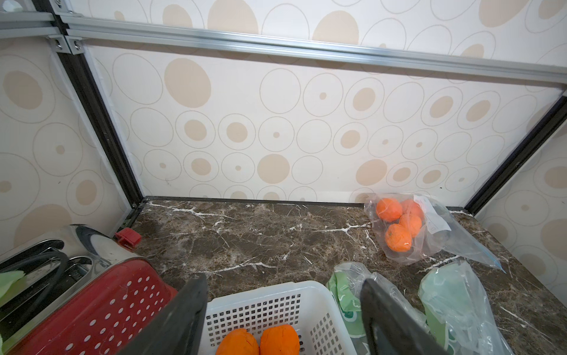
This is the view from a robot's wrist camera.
From the camera, how far is the red dotted toaster at (92, 307)?
1: 24 cm
2: 42 cm
Answer: 1
Tell me the distance from the viewpoint to the zip-top bag at (438, 236).
1: 13 cm
2: 28 cm
3: 123 cm
4: 59 cm
Answer: 4
Which one is closer to the lens, the point at (136, 316) or the point at (398, 278), in this image?
1: the point at (398, 278)
2: the point at (136, 316)
Answer: 2
Find the distance between the point at (270, 314) and the camera.
1: 25 cm
2: 52 cm
3: 75 cm
4: 36 cm
Answer: 4
What's the distance to the point at (179, 229) from the camera position?
1: 55 cm
2: 541 cm
3: 117 cm
4: 252 cm
Answer: 1
